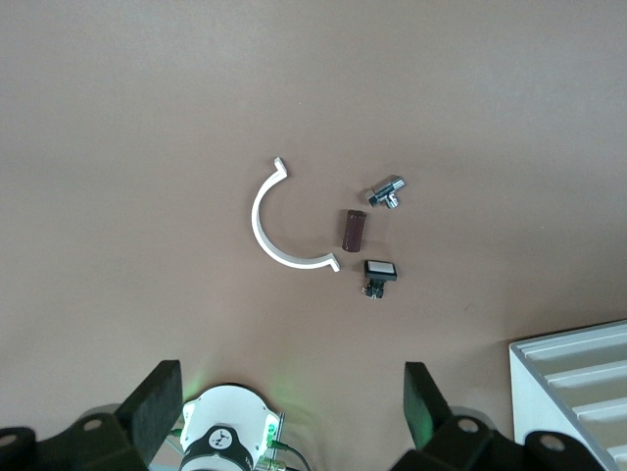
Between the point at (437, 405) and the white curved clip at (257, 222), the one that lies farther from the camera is the white curved clip at (257, 222).
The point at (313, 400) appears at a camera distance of 74.1 cm.
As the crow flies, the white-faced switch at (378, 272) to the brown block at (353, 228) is 8.4 cm.
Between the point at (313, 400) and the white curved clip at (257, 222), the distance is 38.5 cm.
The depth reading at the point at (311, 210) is 59.5 cm.
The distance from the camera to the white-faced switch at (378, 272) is 60.1 cm.
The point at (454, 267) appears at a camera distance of 63.2 cm.
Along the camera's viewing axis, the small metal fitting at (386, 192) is 56.4 cm out.
